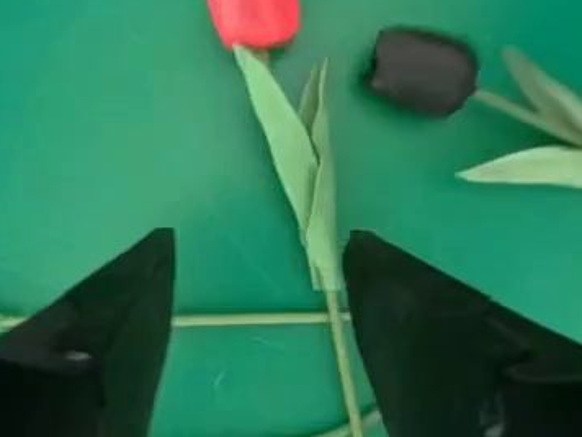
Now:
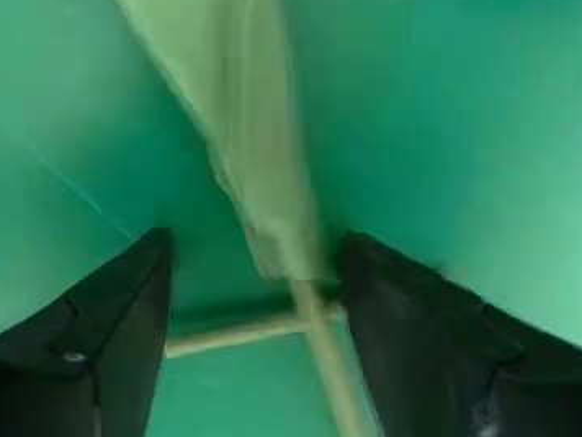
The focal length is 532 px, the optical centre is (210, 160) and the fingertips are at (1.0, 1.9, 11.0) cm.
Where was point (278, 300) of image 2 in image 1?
[319, 305]
